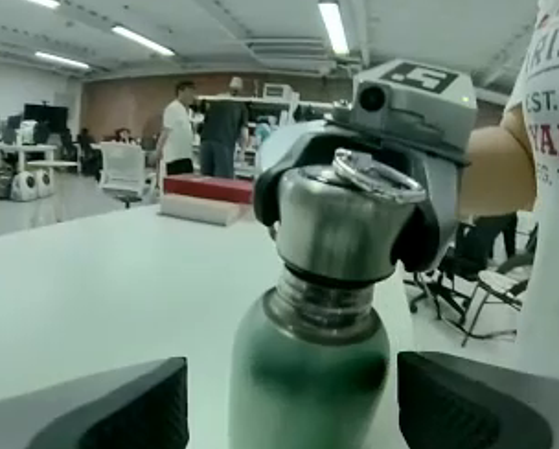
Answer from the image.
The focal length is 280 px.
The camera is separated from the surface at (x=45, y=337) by 0.19 m.
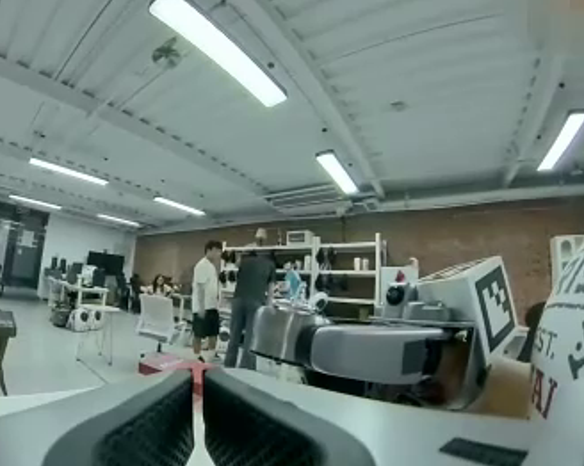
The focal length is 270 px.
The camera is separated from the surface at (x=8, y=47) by 1.15 m.
